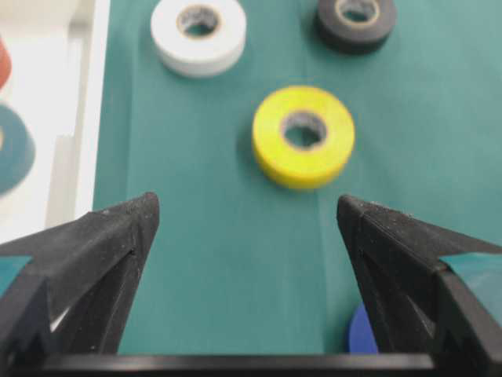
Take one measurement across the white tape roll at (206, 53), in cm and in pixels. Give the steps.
Real size ≈ 7.2 cm
Opposite edges: (153, 38), (245, 38)
Apparent size = 245 − 153 = 92 px
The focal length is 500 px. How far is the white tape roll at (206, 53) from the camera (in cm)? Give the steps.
Distance from the camera = focal length × real size ÷ apparent size = 500 × 7.2 ÷ 92 = 39.1 cm
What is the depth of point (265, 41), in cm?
41.8
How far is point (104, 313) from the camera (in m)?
0.129
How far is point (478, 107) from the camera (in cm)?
40.0
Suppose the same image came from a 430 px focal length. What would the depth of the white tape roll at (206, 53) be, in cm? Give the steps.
Distance from the camera = focal length × real size ÷ apparent size = 430 × 7.2 ÷ 92 = 33.7 cm
